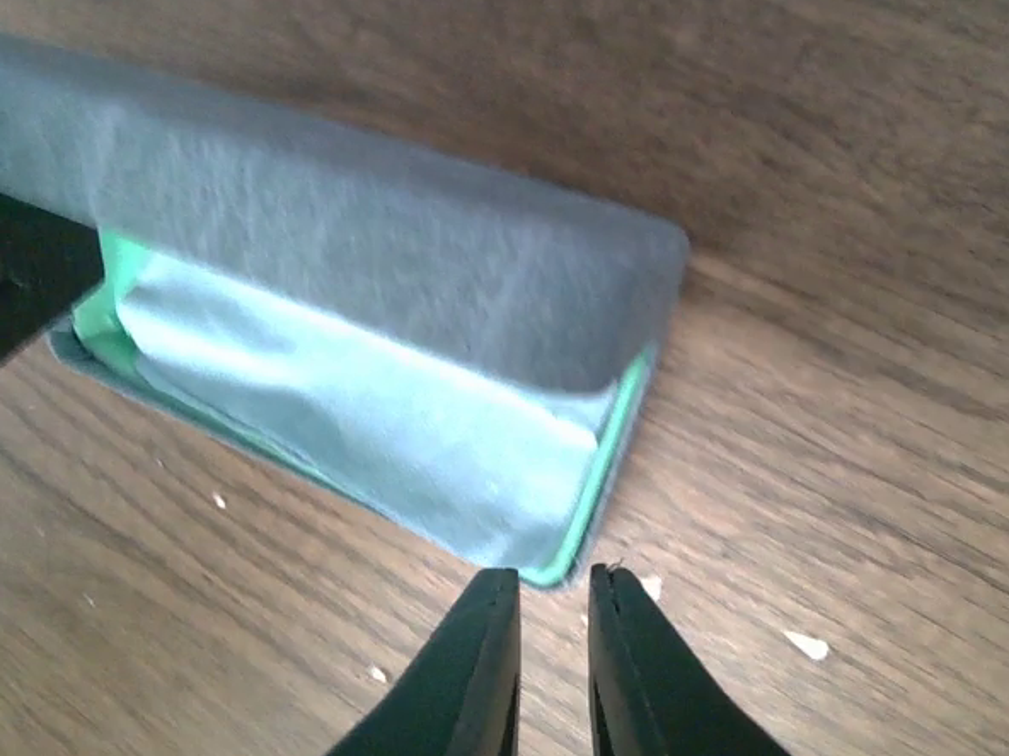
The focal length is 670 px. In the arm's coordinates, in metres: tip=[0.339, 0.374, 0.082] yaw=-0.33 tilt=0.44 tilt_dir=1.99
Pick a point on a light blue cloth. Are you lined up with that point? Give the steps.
Light blue cloth: pixel (375, 407)
Spot straight below the gripper: (637, 482)
Gap right in the picture ≈ -0.063 m
Gap up in the picture ≈ 0.017 m
Picture right, in the arm's axes = (cos(yaw), sin(yaw)) = (cos(-0.33), sin(-0.33)) = (0.946, -0.324)
Picture up, in the arm's axes = (-sin(yaw), cos(yaw)) = (0.324, 0.946)
Move = gap right * picture right + gap up * picture up = -0.063 * (0.946, -0.324) + 0.017 * (0.324, 0.946) = (-0.054, 0.036) m
New position = tip + move = (0.339, 0.374) + (-0.054, 0.036) = (0.285, 0.410) m
Distance to move = sqrt((-0.054)^2 + 0.036^2) = 0.065 m
Lined up (within 0.02 m)? 0.065 >= 0.02, so no
